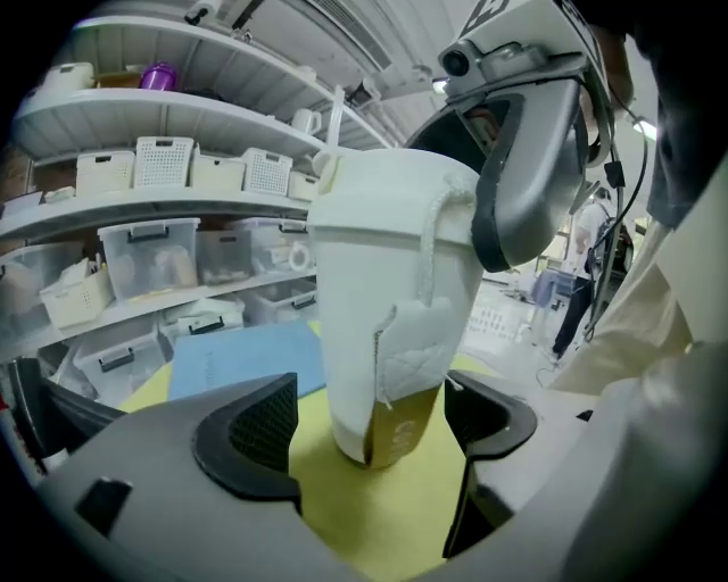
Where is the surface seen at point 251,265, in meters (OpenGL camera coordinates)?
(-0.601, 0.121, -0.770)

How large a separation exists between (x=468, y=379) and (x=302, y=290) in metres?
1.389

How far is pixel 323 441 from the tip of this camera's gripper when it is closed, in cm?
10.5

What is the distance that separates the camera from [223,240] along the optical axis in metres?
0.605

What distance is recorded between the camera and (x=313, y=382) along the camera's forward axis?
0.613ft

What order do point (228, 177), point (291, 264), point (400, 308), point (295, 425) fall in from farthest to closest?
point (291, 264) > point (228, 177) > point (295, 425) > point (400, 308)

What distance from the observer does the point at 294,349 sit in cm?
23.1

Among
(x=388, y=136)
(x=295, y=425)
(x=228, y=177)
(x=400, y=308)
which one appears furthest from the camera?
(x=388, y=136)

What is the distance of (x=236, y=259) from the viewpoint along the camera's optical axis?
2.262 ft

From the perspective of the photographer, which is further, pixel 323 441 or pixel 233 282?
pixel 233 282

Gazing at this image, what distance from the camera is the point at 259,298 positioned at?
0.902 meters

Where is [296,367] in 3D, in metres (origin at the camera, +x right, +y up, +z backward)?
(-0.096, -0.102, -0.202)

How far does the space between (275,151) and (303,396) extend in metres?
1.481

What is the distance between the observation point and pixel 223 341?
0.199 meters

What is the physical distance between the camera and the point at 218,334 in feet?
0.675

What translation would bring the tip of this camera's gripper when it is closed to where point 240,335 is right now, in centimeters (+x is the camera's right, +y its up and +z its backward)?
(-20.5, -1.8, -11.0)

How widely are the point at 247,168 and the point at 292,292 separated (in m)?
0.976

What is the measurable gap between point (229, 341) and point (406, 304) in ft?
0.893

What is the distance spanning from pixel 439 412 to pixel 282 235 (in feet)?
3.217

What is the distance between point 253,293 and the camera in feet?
2.995

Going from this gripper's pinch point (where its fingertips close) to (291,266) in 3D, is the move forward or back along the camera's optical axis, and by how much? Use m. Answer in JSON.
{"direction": "forward", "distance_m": 0.855}

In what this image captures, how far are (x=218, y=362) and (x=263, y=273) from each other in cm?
78.7

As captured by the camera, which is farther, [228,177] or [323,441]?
[228,177]

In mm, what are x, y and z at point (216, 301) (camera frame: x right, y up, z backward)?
(-743, -61, -670)

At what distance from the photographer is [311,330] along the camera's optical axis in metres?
0.287

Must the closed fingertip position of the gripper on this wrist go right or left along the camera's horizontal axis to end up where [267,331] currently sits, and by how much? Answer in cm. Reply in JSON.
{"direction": "left", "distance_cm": 17.3}

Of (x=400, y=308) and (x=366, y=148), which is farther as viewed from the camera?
(x=366, y=148)
